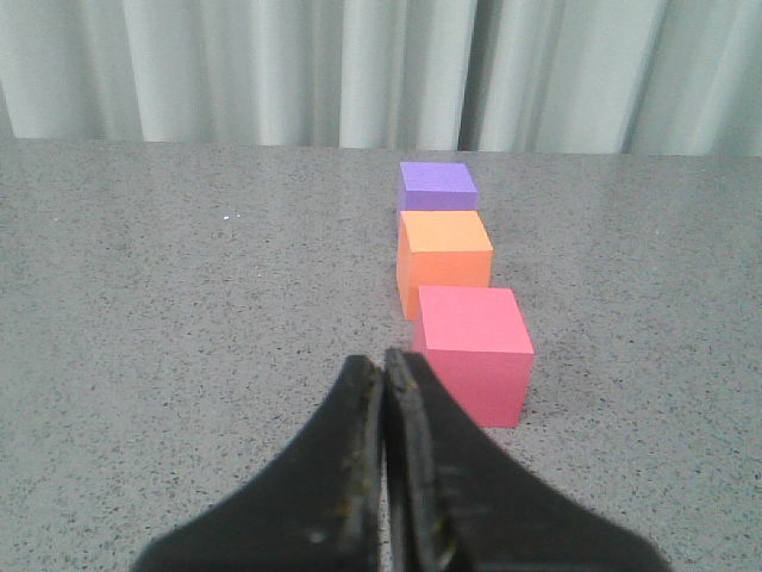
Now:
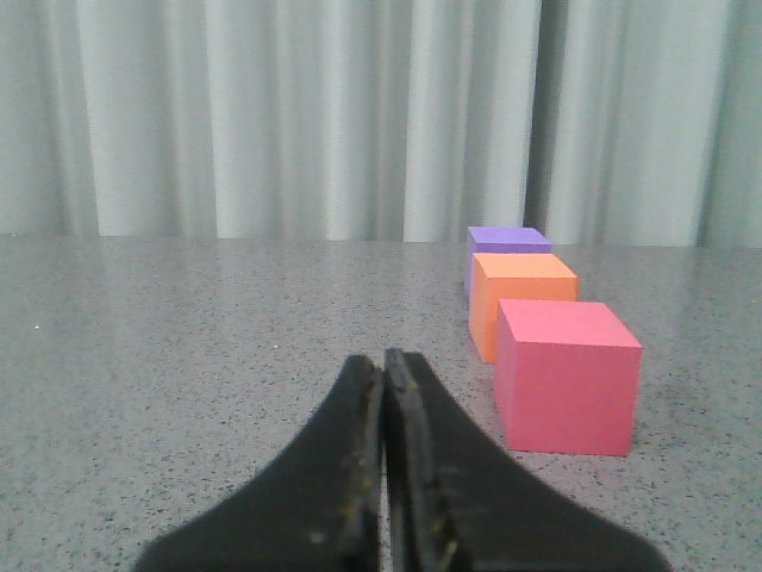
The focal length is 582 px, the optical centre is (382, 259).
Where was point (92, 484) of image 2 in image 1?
[51, 482]
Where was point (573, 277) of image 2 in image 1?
[489, 249]
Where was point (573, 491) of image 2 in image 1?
hidden
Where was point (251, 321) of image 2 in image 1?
[186, 268]
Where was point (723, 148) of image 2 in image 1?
[661, 52]
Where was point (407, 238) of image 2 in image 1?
[343, 144]
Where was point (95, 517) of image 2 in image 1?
[59, 519]
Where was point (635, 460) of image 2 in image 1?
[521, 431]
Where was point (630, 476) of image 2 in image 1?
[515, 448]
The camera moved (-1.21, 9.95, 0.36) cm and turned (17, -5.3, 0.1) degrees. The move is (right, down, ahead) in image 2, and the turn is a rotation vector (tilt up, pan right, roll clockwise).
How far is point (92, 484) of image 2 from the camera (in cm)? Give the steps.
Match in image 1: (51, 482)
Lens distortion: small
Without the rotation = (51, 482) rotated by (-17, 5.3, -0.1) degrees = (69, 694)
Parallax in y = 694 - 484 = 210 px
Pixels from centre = 694 - 259 = 435 px
Depth = (focal length * move down - pixels from centre * move ahead) / parallax = (582 * 9.95 - 435 * 0.36) / 210 = (5790.9 - 156.6) / 210 = 5634.3 / 210 = 26.8 cm
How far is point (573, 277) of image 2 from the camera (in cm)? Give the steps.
Match in image 1: (489, 249)
Lens distortion: small
Without the rotation = (489, 249) rotated by (-17, 5.3, -0.1) degrees = (552, 428)
Parallax in y = 428 - 277 = 151 px
Pixels from centre = 428 - 259 = 169 px
Depth = (focal length * move down - pixels from centre * move ahead) / parallax = (582 * 9.95 - 169 * 0.36) / 151 = (5790.9 - 60.84) / 151 = 5730.06 / 151 = 37.9 cm
